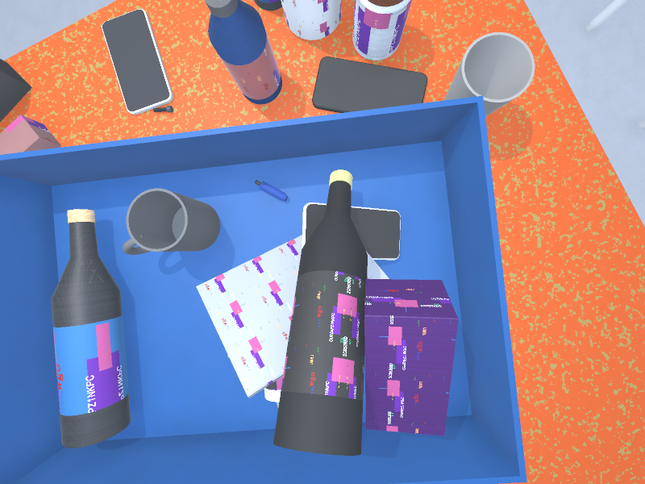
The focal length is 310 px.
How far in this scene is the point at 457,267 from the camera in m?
0.433

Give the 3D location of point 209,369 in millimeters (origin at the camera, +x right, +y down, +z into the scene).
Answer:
(-166, 187, 457)

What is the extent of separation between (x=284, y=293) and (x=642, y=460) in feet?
1.761

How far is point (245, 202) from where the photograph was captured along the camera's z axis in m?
0.460

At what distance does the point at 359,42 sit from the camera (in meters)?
0.428

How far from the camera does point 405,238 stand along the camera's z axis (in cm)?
44.6

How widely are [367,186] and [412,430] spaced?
302 millimetres

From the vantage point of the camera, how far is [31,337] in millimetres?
425

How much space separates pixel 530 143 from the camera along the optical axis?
0.442m

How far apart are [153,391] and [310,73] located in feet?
1.718

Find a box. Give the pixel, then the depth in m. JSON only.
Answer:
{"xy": [408, 355], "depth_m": 0.277}

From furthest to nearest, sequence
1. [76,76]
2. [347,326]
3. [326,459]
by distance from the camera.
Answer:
[76,76], [326,459], [347,326]

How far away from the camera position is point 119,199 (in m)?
0.471

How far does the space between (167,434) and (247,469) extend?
16.7 centimetres

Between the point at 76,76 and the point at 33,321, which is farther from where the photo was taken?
the point at 76,76

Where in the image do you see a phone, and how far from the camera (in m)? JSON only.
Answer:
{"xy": [137, 61], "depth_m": 0.468}

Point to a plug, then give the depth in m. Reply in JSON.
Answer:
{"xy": [272, 190], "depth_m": 0.445}

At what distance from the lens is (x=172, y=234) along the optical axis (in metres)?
0.456

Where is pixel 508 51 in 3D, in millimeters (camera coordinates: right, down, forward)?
(212, -217, 357)

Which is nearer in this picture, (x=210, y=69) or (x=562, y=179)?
(x=562, y=179)

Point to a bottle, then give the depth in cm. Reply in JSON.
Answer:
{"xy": [326, 336], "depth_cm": 27.7}
